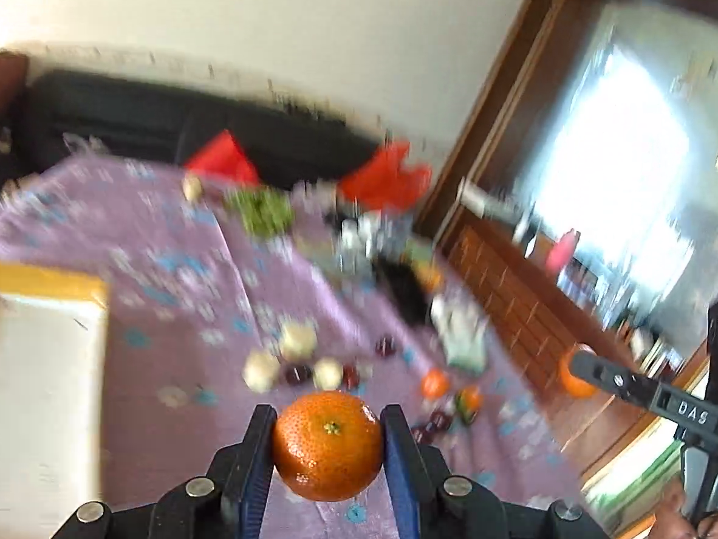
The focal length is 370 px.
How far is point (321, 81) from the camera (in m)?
1.567
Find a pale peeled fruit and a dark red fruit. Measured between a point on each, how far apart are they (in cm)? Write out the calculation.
Pale peeled fruit: pixel (262, 368), depth ≈ 35.2 cm
Dark red fruit: pixel (299, 374), depth ≈ 38.3 cm
Gap in the image plane ≈ 3.5 cm
Depth gap = 38.3 - 35.2 = 3.1 cm
Straight-line distance = √(gap in the image plane² + depth gap²) = √(3.5² + 3.1²) = 4.7 cm
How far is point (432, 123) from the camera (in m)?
1.818
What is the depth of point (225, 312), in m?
0.439
